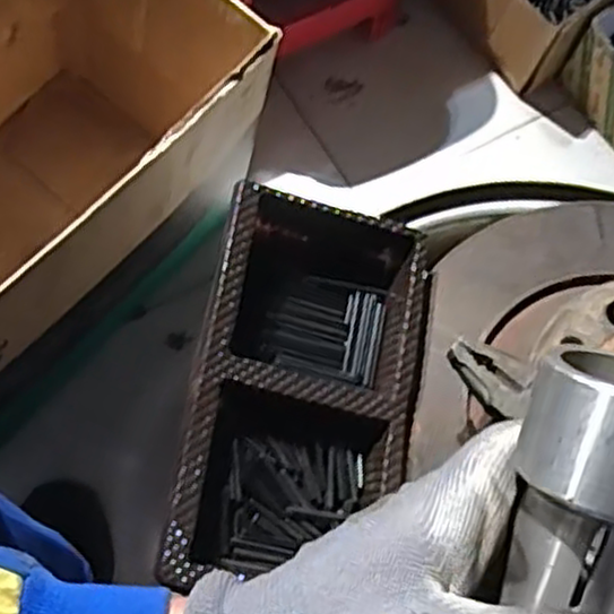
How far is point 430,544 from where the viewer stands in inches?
9.22

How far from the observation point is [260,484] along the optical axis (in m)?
0.43

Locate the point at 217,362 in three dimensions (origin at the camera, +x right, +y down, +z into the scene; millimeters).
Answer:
(-48, 29, 422)

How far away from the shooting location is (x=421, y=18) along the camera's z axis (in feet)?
3.17

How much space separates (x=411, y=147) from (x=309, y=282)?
499 millimetres

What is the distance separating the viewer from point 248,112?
67.3 cm

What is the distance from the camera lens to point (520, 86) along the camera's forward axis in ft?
3.14

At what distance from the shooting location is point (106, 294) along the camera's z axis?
669mm

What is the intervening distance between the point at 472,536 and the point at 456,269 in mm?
278

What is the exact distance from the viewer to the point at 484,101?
96.5 cm

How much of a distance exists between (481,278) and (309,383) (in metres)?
0.13

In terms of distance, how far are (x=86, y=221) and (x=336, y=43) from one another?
48.3 centimetres

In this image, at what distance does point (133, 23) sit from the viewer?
709 mm

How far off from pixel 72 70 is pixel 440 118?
0.41 metres

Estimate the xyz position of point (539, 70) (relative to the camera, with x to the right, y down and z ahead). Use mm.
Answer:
(239, -248, 933)

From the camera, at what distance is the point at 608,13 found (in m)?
0.91

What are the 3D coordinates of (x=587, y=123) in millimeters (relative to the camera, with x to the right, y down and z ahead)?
(303, -200, 983)
